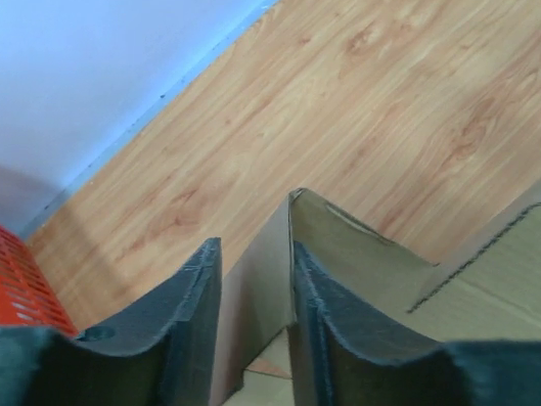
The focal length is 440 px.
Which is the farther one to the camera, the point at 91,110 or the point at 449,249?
the point at 91,110

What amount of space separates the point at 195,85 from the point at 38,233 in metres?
0.292

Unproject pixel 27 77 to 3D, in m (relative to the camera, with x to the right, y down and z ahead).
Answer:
(-0.278, -0.144, 0.491)

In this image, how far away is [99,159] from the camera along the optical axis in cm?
60.8

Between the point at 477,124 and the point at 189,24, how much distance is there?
0.383m

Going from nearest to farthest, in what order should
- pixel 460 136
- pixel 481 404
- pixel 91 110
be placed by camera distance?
pixel 481 404 → pixel 460 136 → pixel 91 110

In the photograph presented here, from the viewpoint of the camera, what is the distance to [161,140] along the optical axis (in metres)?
0.583

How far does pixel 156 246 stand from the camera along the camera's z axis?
1.707ft

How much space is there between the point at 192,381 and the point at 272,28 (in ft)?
1.953

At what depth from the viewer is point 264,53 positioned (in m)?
0.594

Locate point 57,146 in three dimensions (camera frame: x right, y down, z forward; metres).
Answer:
(-0.280, -0.074, 0.570)

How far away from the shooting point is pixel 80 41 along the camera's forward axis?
19.94 inches

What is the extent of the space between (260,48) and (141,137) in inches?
7.95

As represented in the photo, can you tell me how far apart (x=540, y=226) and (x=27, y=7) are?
50.8 cm

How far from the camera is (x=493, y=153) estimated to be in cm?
45.3

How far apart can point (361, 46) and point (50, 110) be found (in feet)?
1.295

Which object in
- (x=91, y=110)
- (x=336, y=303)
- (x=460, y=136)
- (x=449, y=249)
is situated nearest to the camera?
(x=336, y=303)

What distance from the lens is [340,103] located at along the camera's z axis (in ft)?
1.732

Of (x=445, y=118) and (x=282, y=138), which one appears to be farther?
(x=282, y=138)

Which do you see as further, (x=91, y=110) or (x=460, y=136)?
(x=91, y=110)

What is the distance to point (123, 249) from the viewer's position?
1.744 feet

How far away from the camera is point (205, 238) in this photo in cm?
50.7

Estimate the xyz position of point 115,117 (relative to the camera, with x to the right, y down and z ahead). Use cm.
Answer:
(-21.5, -11.9, 60.2)
